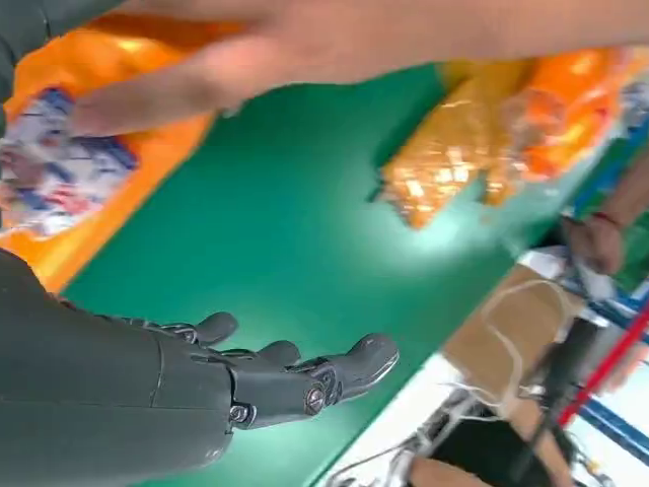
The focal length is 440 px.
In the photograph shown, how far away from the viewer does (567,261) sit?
2.758ft

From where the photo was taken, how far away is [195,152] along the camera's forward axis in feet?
0.89

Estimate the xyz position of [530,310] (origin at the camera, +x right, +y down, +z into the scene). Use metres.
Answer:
(0.345, 0.114, 0.758)

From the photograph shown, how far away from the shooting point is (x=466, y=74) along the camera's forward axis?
1.328 ft

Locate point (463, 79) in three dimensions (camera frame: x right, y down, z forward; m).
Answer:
(0.126, -0.149, 0.406)

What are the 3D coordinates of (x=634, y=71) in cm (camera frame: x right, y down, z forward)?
(31.1, -17.3, 46.0)

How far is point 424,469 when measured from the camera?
40.83 inches

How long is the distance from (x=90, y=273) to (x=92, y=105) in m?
0.14

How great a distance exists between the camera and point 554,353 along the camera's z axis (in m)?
0.74

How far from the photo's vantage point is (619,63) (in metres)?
0.43

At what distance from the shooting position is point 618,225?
0.91 m

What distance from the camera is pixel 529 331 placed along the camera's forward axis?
741 mm

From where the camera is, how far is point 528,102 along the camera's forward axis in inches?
16.75
